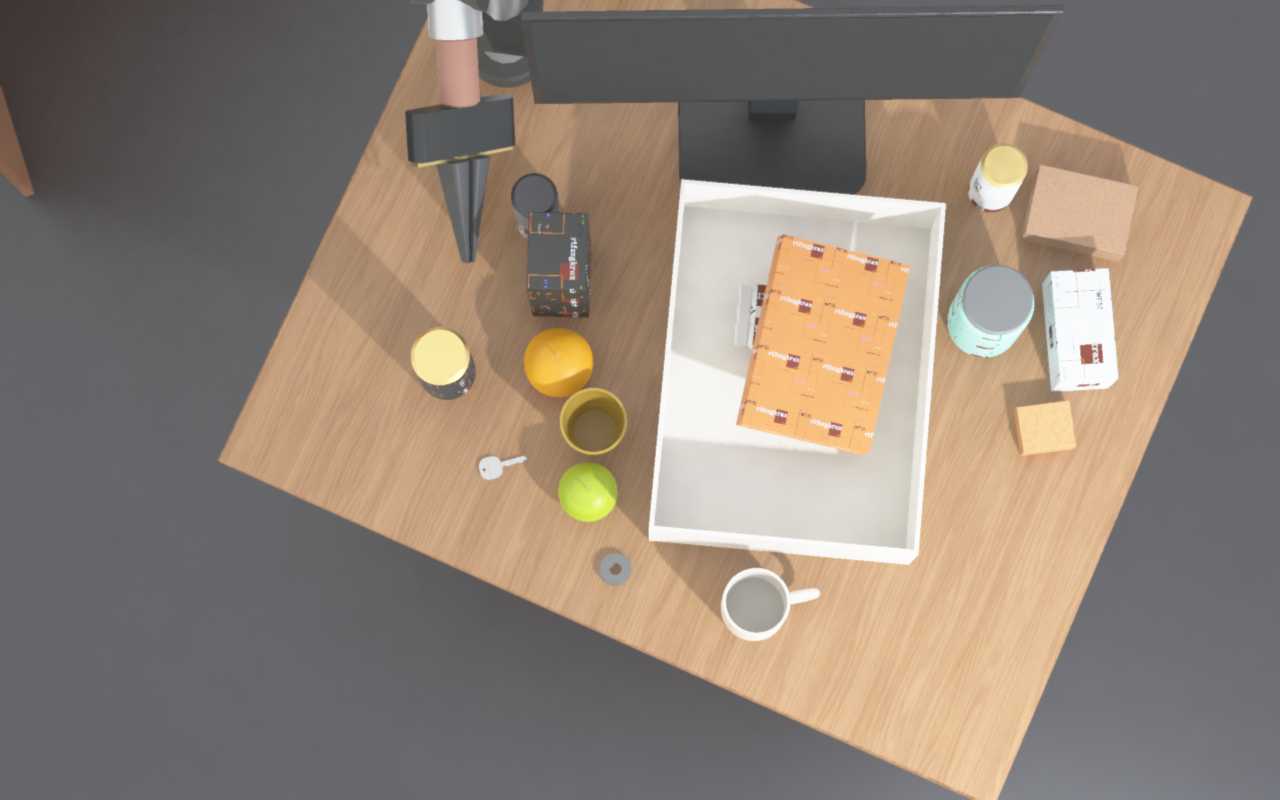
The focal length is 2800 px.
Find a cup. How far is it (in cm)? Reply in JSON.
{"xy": [593, 421], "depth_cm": 325.3}
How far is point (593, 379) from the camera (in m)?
3.264
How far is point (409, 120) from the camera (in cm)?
309.6
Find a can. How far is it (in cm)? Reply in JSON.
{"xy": [997, 177], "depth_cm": 316.2}
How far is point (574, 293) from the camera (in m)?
3.127
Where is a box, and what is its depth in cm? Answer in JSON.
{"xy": [1044, 428], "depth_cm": 322.6}
